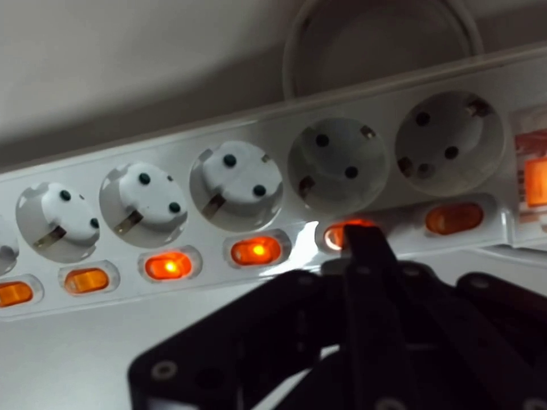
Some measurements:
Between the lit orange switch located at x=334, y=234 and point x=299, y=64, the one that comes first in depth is the lit orange switch located at x=334, y=234.
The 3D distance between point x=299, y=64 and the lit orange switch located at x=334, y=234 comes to 85 mm.
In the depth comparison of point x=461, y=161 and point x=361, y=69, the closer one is point x=461, y=161.
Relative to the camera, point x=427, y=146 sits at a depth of 162 mm.
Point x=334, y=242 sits 174 mm from the camera.
